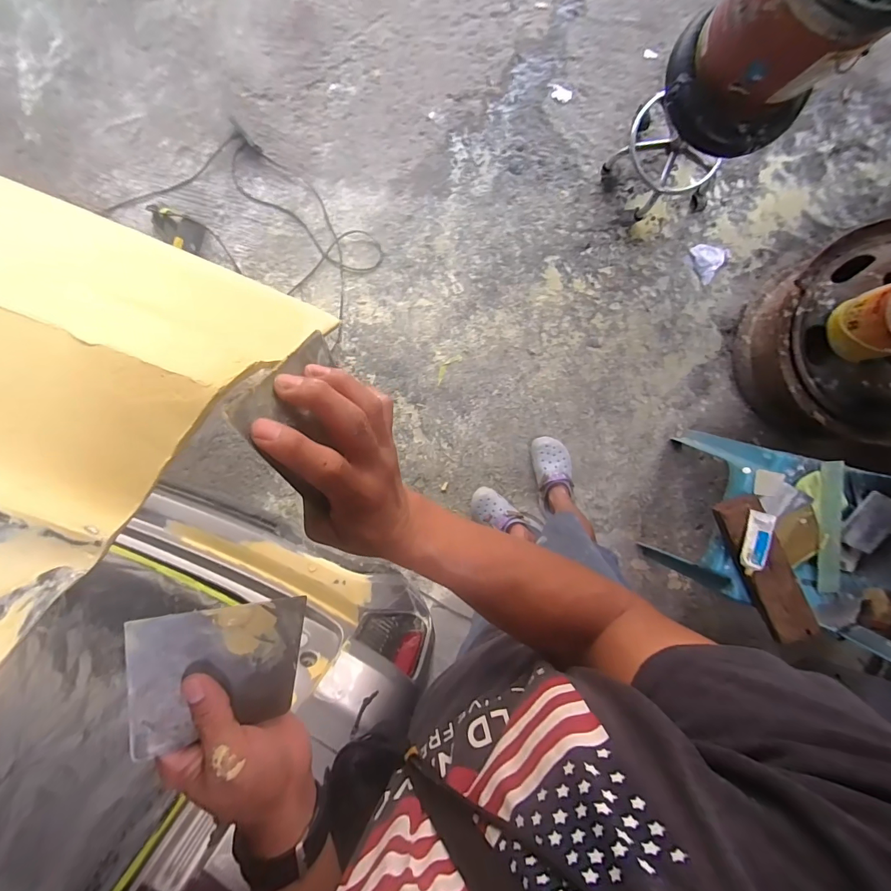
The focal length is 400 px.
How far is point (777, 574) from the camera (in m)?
0.935
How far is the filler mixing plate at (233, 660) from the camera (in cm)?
30.5
